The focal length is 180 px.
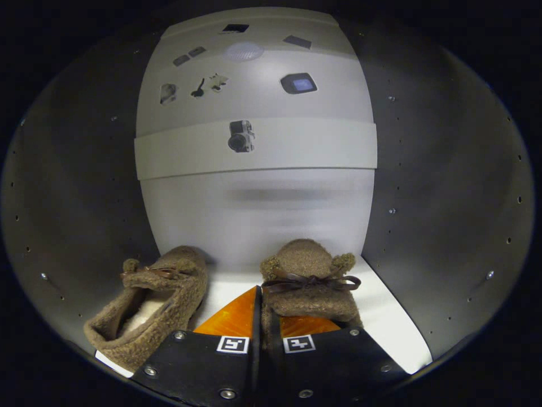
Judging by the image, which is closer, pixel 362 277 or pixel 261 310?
pixel 261 310

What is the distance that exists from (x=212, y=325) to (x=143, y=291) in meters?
0.122

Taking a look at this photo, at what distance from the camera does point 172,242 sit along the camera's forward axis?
24.9 cm

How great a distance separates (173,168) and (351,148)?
0.755 feet

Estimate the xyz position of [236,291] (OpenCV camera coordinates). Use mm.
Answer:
(-43, 129, 210)

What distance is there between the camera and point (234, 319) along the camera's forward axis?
87mm

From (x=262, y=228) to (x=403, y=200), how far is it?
18.1cm

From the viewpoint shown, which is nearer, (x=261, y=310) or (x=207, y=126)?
(x=261, y=310)

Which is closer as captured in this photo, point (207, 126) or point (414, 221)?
point (414, 221)

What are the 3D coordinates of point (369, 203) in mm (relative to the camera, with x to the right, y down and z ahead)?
(140, -1, 237)

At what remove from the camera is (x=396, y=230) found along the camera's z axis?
0.181 m

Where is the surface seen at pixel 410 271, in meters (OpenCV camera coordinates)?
(0.152, 0.081, 0.145)

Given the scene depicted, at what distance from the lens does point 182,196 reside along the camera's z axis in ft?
0.739

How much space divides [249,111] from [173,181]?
0.142 metres

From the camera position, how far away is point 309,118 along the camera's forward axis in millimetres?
200

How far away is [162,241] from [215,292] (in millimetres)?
124

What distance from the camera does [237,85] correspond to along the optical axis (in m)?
0.187

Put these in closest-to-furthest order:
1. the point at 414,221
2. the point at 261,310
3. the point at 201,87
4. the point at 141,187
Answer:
the point at 261,310 < the point at 414,221 < the point at 201,87 < the point at 141,187

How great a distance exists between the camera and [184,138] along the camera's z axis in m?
0.202

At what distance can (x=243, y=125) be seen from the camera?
0.661ft

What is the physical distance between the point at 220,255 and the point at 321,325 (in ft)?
0.673

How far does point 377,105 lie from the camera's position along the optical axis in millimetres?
181

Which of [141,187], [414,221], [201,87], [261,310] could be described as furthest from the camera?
[141,187]
